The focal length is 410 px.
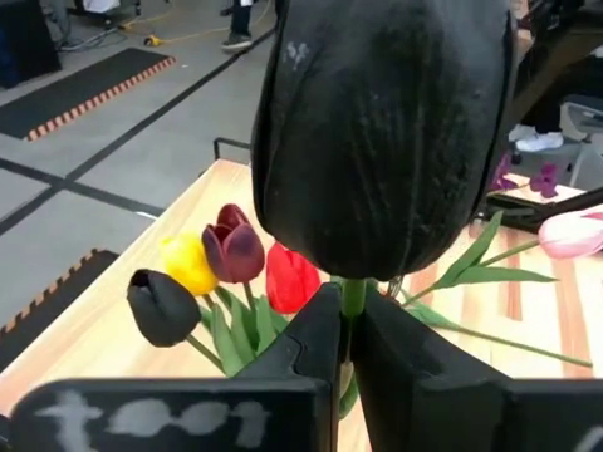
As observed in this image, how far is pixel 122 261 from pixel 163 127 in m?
2.340

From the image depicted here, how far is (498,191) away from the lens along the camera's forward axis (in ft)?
2.657

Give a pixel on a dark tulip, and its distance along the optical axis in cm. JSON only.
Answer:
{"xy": [378, 126], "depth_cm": 7.4}

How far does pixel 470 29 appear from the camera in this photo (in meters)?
0.072

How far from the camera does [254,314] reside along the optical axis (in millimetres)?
273

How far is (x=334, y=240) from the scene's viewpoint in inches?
3.27

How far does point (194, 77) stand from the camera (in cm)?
316.4

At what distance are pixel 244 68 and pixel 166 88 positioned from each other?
68.0cm

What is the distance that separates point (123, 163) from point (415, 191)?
96.03 inches

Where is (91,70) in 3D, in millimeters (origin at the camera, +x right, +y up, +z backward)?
(-1595, 1177, -3111)

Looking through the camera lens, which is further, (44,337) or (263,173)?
(44,337)

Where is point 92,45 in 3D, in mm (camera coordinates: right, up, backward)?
(-1773, 1530, -3479)

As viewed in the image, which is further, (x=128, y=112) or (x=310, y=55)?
(x=128, y=112)

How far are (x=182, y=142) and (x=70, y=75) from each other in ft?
4.255

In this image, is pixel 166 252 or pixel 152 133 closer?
pixel 166 252

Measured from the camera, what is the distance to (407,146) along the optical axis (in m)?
0.075

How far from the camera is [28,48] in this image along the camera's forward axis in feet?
9.284

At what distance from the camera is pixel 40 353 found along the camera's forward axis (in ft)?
1.180
